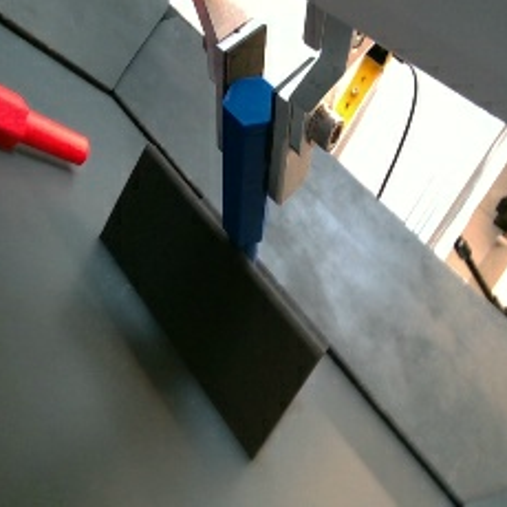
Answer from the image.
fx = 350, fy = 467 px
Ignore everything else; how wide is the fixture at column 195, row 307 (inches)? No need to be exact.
2
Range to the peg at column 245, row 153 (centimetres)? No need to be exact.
13
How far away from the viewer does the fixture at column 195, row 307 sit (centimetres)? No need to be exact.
17
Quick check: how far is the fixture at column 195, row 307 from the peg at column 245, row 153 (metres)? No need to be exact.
0.07
